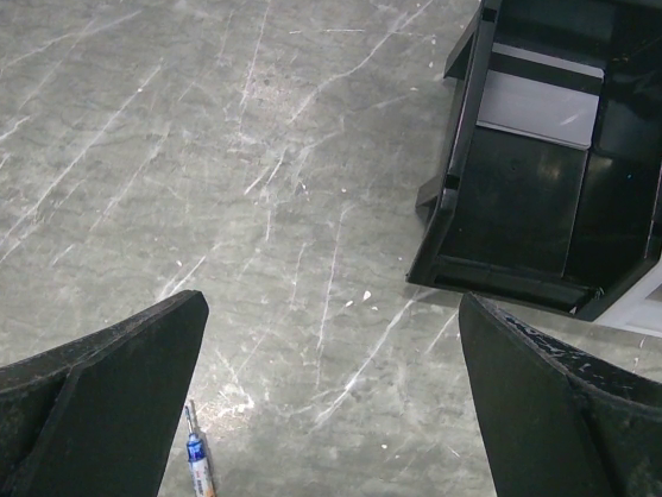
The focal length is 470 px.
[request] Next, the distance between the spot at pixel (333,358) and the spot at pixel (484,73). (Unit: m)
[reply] approx 0.196 metres
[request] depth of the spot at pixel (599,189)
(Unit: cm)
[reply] Estimated at 29.0 centimetres.
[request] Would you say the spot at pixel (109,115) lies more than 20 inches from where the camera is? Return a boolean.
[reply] false
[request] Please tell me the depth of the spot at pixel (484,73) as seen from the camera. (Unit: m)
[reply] Maybe 0.234 metres.
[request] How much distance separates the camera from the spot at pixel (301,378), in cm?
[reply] I'd estimate 31.2 centimetres.
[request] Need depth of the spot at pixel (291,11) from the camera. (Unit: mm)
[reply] Roughly 316 millimetres from the viewpoint.
